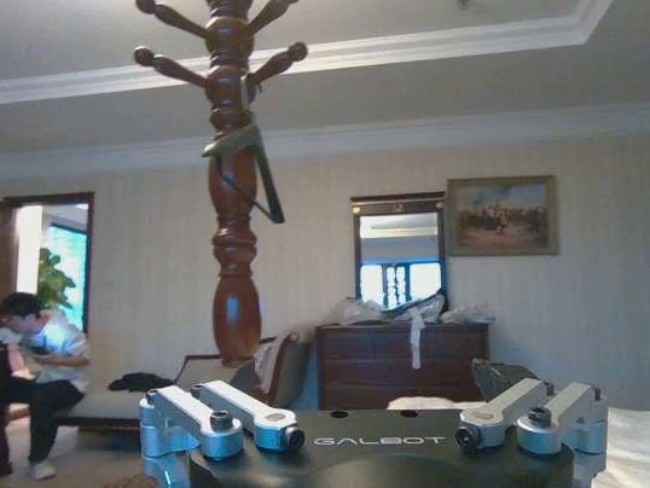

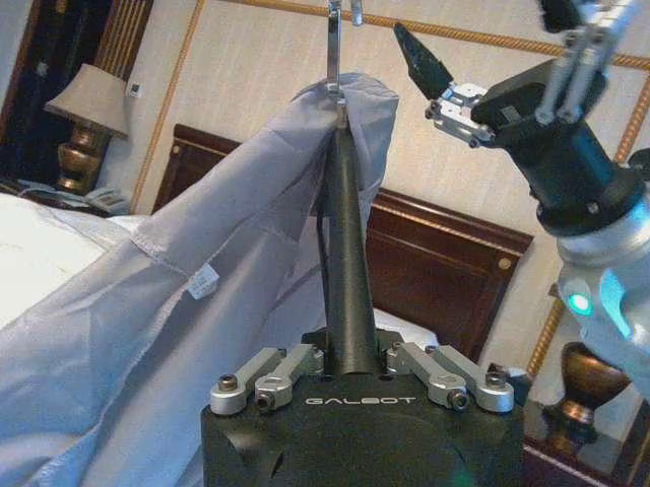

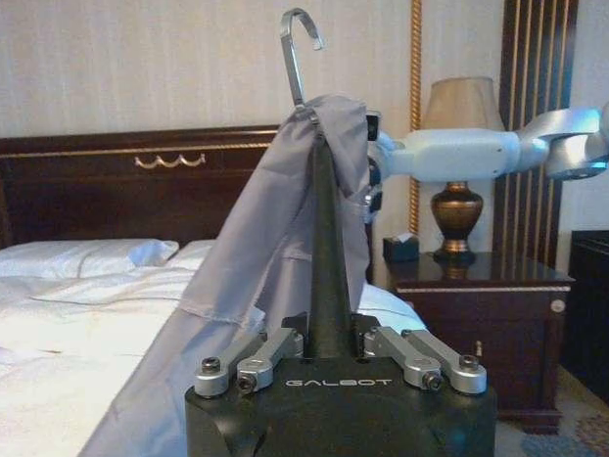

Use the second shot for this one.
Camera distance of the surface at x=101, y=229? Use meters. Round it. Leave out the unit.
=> 1.5
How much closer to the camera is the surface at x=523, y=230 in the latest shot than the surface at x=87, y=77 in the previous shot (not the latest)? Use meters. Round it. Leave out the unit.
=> 0.4
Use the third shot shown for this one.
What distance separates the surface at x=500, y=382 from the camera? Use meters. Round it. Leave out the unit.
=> 1.4
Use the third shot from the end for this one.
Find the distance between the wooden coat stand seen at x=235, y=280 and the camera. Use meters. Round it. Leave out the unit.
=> 0.8
